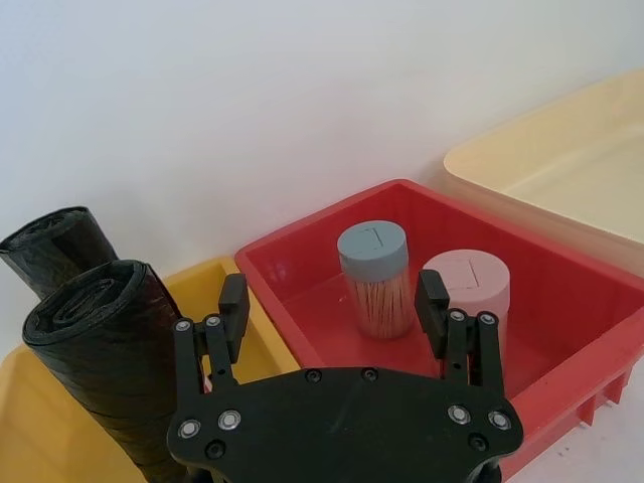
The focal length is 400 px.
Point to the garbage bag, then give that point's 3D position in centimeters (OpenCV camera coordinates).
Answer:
(112, 343), at (-7.9, 4.0, 14.7)

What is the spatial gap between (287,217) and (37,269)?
0.663ft

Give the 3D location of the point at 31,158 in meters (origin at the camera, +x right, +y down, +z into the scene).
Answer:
(-0.194, -0.051, 0.260)

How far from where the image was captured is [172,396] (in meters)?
0.18

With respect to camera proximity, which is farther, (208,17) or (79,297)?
(208,17)

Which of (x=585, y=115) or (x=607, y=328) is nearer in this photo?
(x=607, y=328)

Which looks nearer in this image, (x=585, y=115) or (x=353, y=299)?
(x=353, y=299)

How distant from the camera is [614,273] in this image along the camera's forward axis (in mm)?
214

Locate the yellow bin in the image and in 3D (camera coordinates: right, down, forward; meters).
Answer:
[30, 424], at (-0.190, 0.122, 0.255)

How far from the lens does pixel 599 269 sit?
21.8 cm

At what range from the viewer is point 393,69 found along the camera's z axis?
35.4 cm

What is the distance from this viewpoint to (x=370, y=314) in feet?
0.95

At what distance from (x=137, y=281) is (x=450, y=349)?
0.394 ft

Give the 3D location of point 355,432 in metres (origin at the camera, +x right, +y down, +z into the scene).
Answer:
(0.008, 0.050, 0.100)

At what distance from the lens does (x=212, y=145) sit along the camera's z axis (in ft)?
1.02

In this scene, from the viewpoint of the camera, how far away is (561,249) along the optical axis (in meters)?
0.24

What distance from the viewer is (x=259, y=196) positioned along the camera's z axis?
0.35m

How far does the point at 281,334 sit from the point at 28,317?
131 mm

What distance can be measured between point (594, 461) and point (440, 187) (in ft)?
0.90
